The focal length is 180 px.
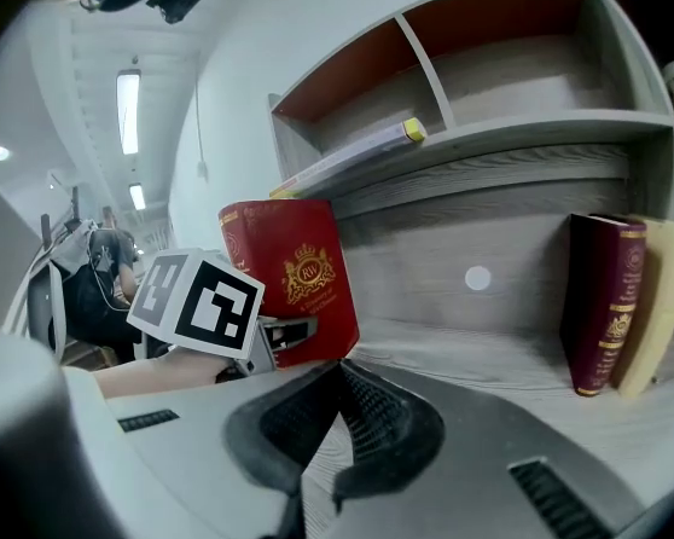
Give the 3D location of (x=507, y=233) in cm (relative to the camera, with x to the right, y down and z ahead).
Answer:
(29.4, -6.1, 23.9)

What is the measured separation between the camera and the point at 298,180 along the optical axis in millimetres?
254

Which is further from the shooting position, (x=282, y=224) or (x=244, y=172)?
(x=244, y=172)

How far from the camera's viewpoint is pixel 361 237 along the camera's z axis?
429 mm

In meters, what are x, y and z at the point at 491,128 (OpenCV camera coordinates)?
(0.158, -0.147, 0.124)

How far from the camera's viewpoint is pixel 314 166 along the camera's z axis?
0.750 feet

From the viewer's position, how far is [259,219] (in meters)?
0.192

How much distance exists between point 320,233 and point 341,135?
0.277 metres

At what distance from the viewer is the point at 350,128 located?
1.145 ft

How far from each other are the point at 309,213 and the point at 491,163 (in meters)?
0.294

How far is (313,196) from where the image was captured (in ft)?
1.152

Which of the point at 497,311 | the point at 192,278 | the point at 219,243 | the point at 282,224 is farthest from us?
the point at 219,243

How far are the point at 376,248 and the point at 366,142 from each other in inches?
10.29

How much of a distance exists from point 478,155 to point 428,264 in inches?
8.71

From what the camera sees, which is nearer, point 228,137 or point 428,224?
point 428,224

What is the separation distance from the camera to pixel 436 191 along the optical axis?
28.0 cm

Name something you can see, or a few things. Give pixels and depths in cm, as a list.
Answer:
- red book (292, 278): 22.9 cm

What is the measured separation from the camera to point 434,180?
0.898 ft
